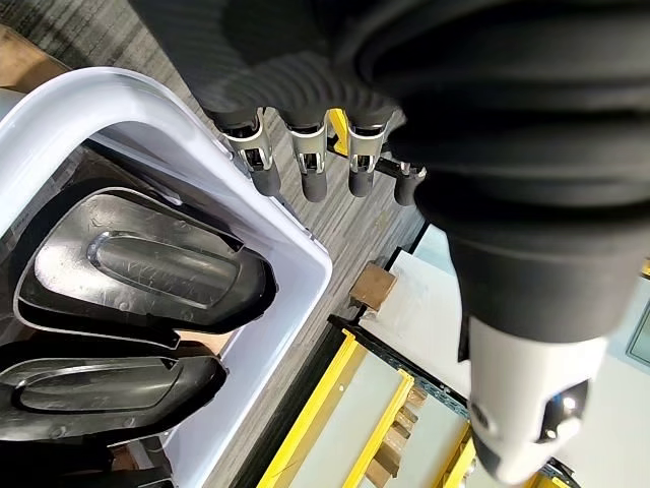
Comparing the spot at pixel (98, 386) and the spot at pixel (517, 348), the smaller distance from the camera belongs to the spot at pixel (517, 348).
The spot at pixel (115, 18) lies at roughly 51.5 cm from the camera.
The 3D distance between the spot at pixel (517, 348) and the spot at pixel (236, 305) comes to 39.3 cm.
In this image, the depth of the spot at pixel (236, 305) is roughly 42.0 cm.
